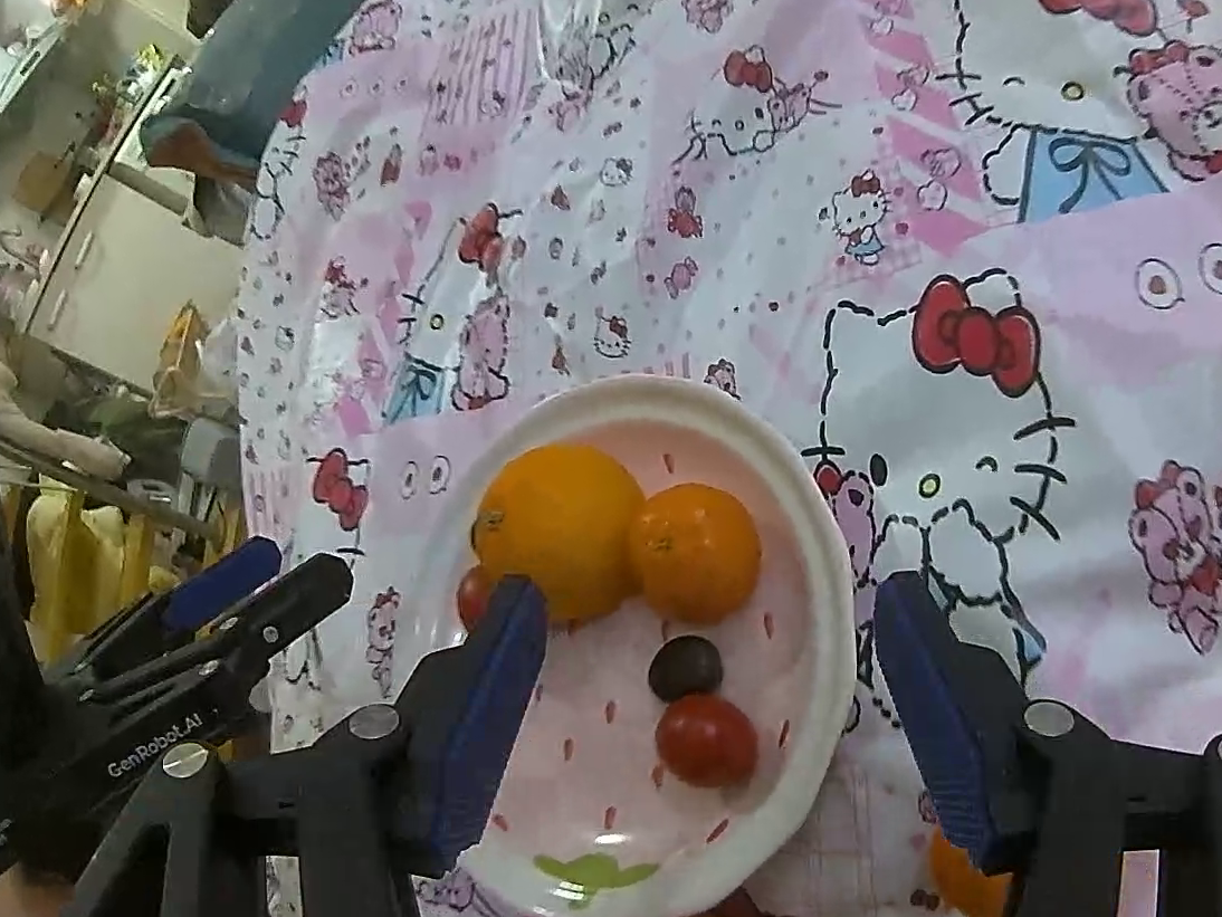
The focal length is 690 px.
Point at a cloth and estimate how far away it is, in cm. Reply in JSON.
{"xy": [1104, 105], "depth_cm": 19.2}
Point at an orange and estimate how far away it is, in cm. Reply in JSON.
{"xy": [557, 508], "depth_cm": 21.8}
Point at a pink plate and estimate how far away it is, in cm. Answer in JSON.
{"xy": [595, 836], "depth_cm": 20.7}
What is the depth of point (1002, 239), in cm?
20.0
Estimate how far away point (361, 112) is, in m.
0.448
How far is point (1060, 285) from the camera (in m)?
0.184
